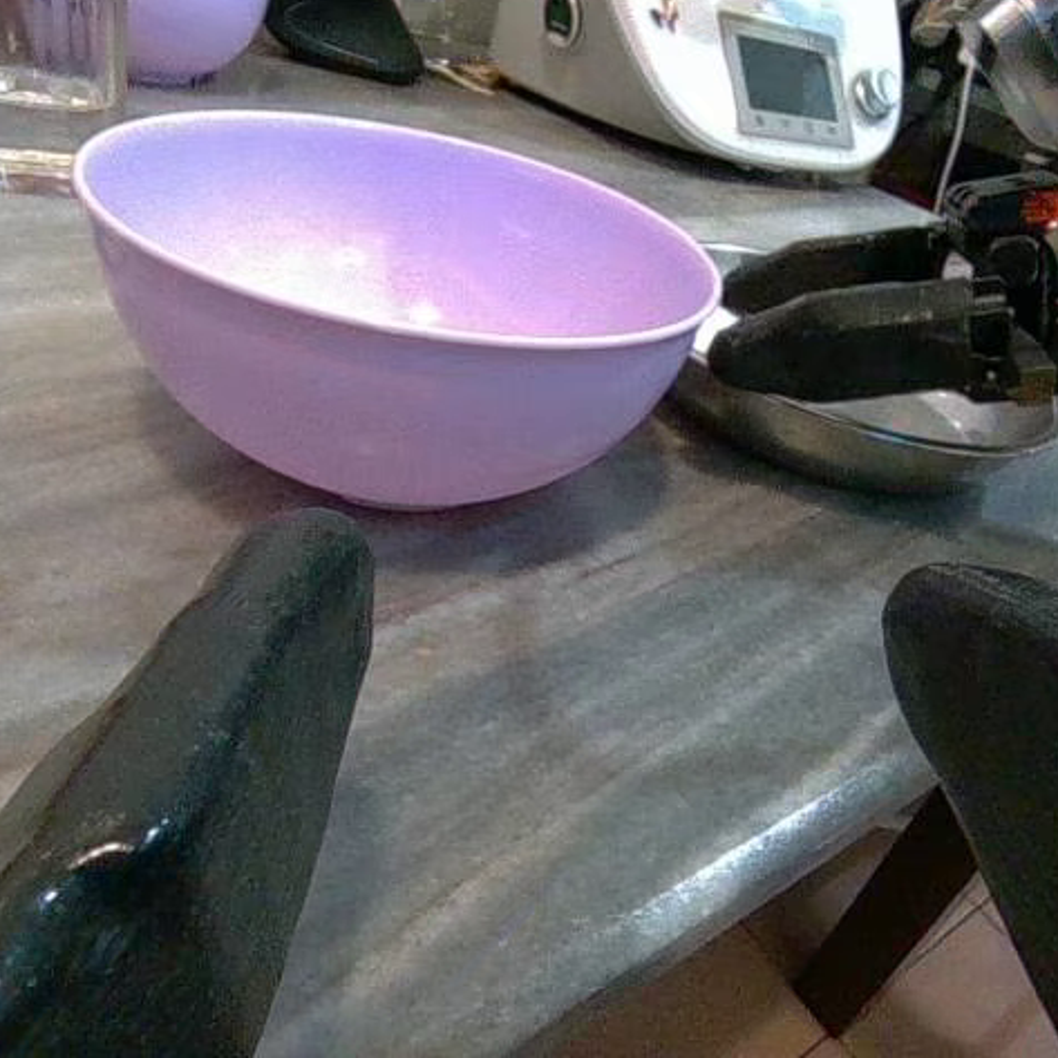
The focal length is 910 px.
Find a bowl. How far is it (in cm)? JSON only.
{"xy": [363, 365], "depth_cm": 15.7}
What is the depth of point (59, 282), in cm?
27.0
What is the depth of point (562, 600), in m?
0.20
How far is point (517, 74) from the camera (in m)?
0.68
